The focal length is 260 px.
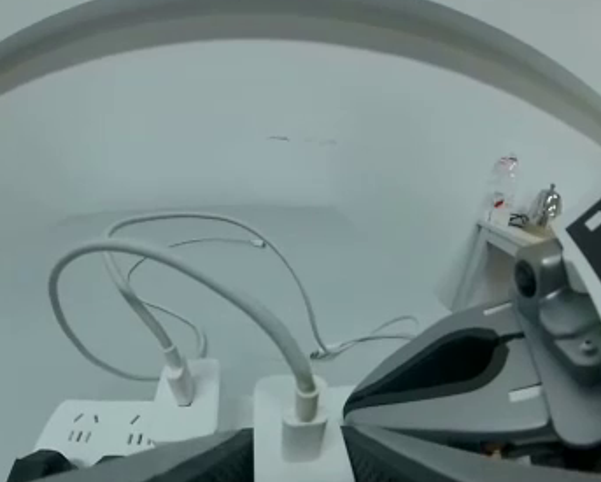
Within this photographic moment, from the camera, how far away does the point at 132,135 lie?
0.894 meters

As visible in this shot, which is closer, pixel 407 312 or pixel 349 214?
pixel 407 312

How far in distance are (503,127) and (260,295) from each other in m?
1.232

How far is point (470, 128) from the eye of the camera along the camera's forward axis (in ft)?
3.156

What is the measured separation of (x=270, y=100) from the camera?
0.908 metres

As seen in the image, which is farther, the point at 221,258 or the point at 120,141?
the point at 120,141

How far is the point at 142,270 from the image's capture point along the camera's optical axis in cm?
40.8

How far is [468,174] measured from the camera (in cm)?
101.6

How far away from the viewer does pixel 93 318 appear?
0.896 ft

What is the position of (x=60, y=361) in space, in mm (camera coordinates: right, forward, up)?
(-252, 196, -111)

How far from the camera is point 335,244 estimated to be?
56.8 centimetres

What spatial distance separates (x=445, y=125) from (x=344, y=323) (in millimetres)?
1004

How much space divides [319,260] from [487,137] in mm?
1008

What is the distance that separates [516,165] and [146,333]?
4.510ft

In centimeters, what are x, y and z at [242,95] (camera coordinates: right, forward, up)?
(-19.5, 89.5, 51.3)

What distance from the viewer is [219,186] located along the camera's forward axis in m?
0.975
